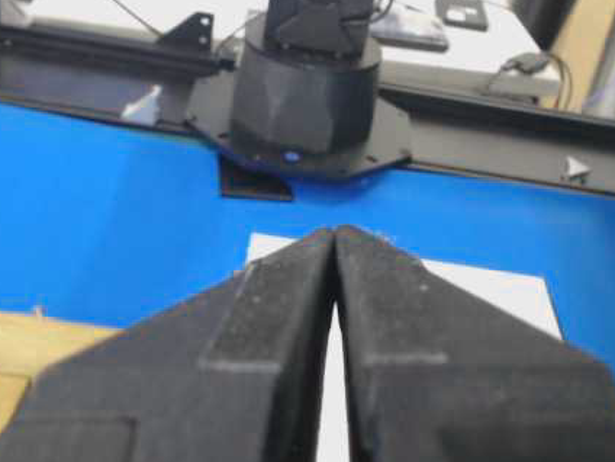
50 cm: is pixel (x=446, y=63) farther than that from the camera?

Yes.

170 cm: is pixel (x=502, y=57) farther than that from the camera?

No.

140 cm: is pixel (x=524, y=223) farther than that from the camera?

No.

